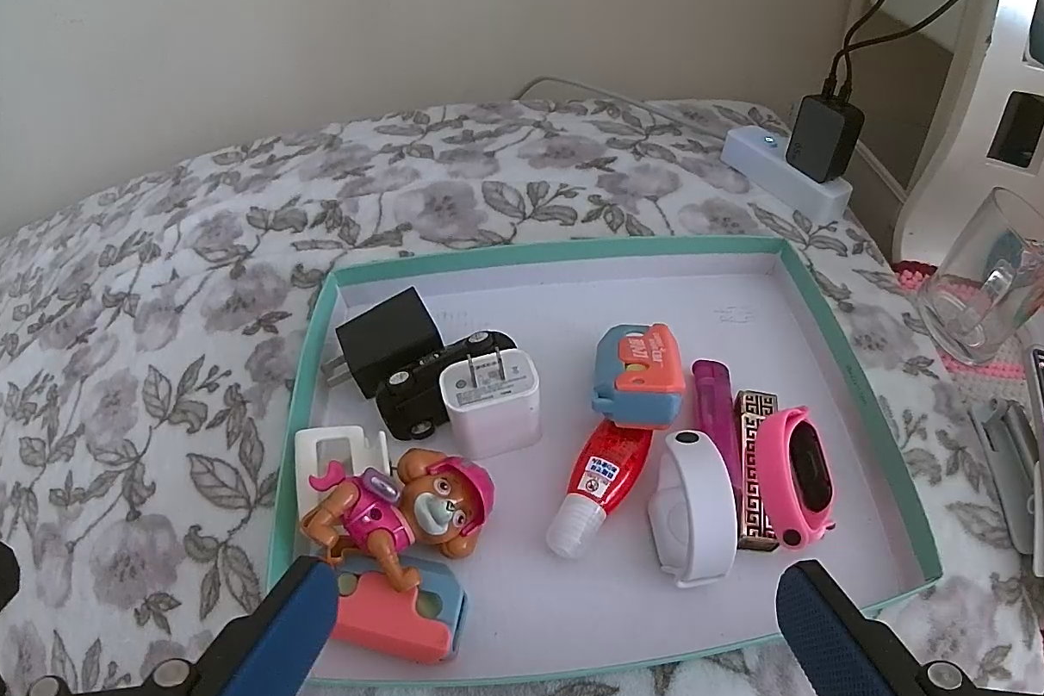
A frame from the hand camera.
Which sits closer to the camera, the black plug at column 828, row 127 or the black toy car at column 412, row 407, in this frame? the black toy car
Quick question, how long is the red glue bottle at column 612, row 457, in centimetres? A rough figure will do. 7 centimetres
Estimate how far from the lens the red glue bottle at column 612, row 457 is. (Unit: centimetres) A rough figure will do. 23 centimetres
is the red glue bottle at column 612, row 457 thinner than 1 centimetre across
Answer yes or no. no
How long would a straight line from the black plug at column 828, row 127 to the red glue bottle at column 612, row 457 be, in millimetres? 310 millimetres
